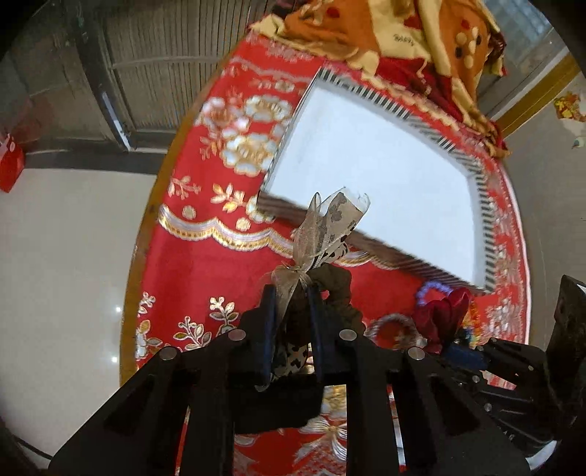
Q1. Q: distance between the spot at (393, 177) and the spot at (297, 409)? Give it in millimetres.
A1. 275 mm

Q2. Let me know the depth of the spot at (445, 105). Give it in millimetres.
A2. 377 mm

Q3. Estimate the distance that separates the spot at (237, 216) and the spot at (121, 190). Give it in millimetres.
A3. 1161 mm

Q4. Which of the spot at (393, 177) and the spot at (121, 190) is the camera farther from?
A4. The spot at (121, 190)

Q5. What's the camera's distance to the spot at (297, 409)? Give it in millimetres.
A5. 143 mm

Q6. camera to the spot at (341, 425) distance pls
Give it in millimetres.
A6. 165 mm

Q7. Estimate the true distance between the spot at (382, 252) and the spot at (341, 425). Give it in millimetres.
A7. 181 mm

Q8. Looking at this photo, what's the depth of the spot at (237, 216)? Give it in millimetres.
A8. 201 mm

